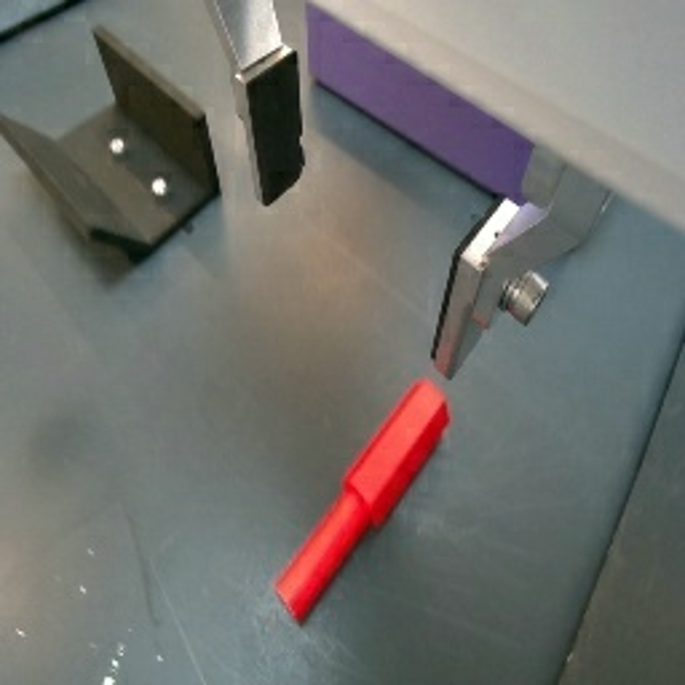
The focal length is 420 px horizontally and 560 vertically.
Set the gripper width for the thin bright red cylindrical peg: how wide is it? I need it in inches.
Roughly 0.8 inches
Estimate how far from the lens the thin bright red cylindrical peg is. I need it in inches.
Roughly 7.4 inches
